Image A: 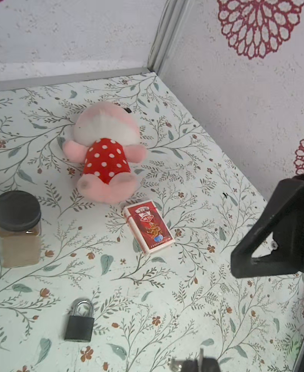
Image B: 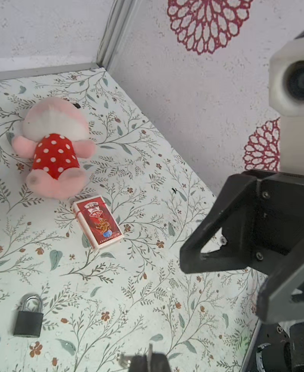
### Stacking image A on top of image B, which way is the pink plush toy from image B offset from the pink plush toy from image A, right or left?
left

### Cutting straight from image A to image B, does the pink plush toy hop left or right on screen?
left

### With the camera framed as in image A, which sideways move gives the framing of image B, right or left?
right

